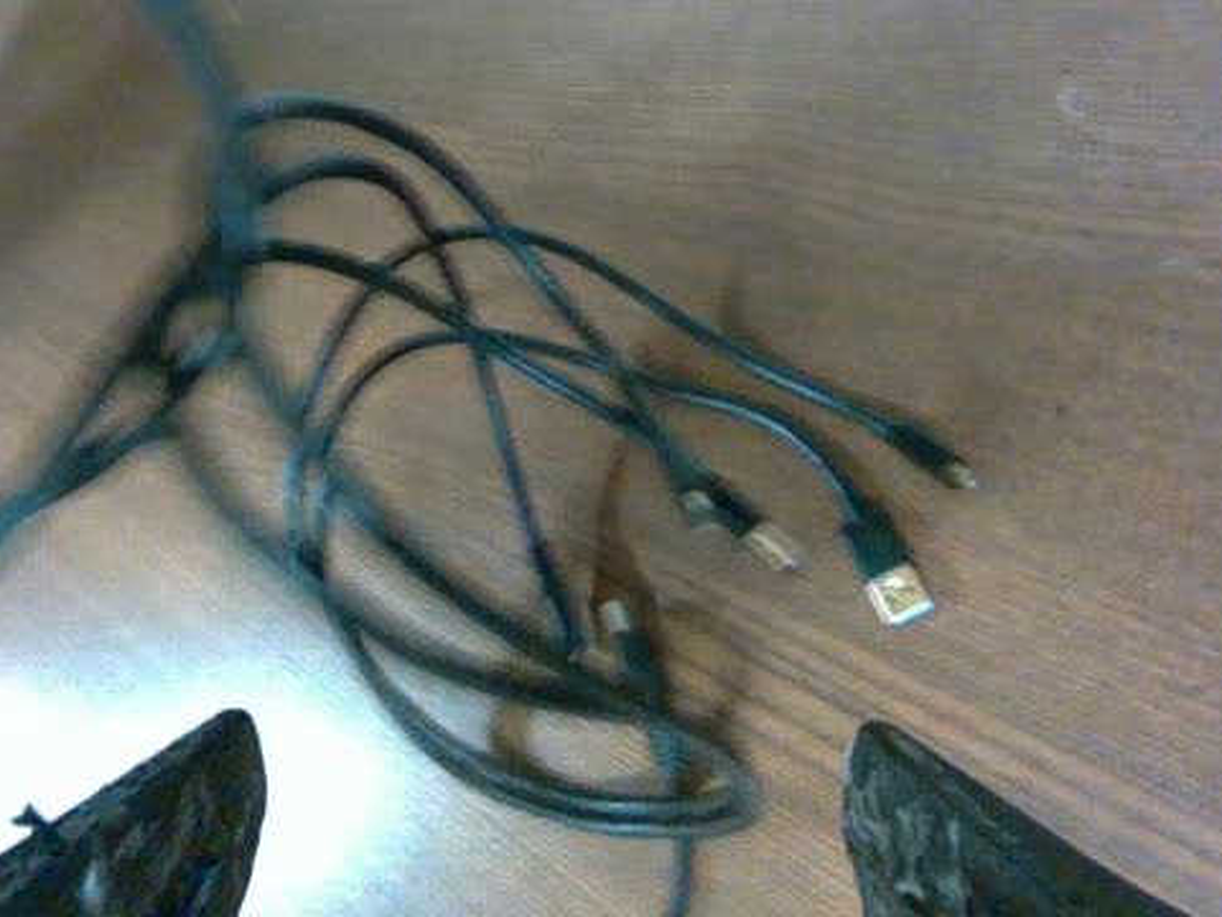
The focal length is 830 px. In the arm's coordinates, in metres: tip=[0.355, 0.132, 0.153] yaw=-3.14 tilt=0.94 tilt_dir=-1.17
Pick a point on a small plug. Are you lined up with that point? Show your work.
Small plug: at (899, 594)
Where the gripper would land if lowered vertically: (837, 792)
Offset right in the picture ≈ 0.024 m
Offset up in the picture ≈ 0.053 m
Picture right, in the arm's axes = (cos(yaw), sin(yaw)) = (cos(-3.14), sin(-3.14)) = (-1.000, -0.002)
Picture up, in the arm's axes = (-sin(yaw), cos(yaw)) = (0.002, -1.000)
Move = offset right × picture right + offset up × picture up = 0.024 × (-1.000, -0.002) + 0.053 × (0.002, -1.000) = (-0.024, -0.053) m
New position = tip + move = (0.355, 0.132) + (-0.024, -0.053) = (0.331, 0.079) m
Distance to move = √((-0.024)² + (-0.053)²) = 0.058 m
Lined up (within 0.02 m)? 0.058 ≥ 0.02, so no
